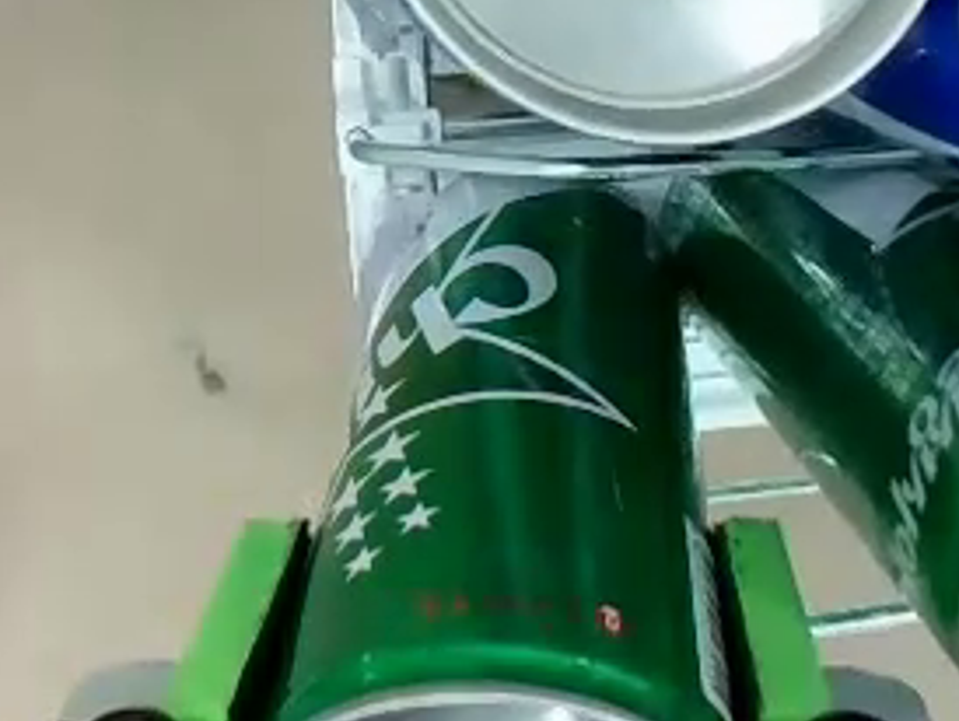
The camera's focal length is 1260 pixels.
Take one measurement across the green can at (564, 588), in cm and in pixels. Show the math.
Actual size ≈ 4.2 cm
Edge pixels: (306, 588), (719, 588)
Size in the image = 719 - 306 = 413 px
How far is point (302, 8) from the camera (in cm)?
23.6
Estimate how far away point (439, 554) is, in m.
0.11
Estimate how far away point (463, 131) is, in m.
0.24
